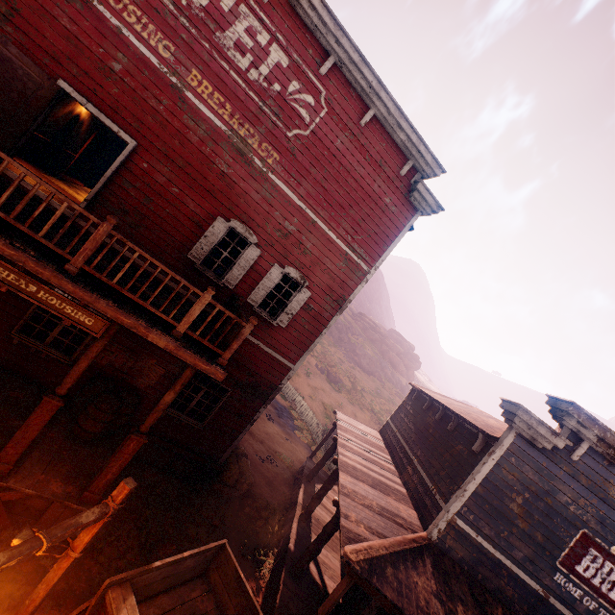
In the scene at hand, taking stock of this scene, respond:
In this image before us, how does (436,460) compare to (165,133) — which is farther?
(436,460)

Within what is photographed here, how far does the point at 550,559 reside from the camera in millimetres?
7195

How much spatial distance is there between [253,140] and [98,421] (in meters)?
7.92

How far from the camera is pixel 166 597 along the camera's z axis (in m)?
5.70

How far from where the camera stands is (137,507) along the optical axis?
8.00 meters

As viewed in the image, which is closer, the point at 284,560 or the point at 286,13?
the point at 286,13

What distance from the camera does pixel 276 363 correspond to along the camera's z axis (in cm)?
986

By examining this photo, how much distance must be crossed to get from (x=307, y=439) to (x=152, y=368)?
574 inches

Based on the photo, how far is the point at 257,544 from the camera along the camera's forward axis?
9.70 metres

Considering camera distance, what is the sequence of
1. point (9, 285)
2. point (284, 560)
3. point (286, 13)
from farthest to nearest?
point (284, 560)
point (286, 13)
point (9, 285)

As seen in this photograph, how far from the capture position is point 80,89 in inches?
266

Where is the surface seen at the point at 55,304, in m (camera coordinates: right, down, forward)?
(-3.96, -0.05, 4.83)

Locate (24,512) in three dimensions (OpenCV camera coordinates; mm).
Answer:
(-5504, 3990, 5980)

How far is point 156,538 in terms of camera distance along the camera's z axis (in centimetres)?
750

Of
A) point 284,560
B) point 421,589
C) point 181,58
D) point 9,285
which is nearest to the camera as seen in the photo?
point 9,285

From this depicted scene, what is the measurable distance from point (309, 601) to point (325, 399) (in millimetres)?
22053

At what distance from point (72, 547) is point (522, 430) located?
29.3ft

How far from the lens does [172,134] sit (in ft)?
24.6

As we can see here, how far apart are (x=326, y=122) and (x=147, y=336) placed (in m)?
7.29

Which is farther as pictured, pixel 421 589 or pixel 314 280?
pixel 314 280

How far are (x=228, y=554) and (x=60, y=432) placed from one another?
15.4 ft

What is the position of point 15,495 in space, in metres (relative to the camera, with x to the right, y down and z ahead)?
(-5.42, 3.49, 5.72)

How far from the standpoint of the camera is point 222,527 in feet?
30.7
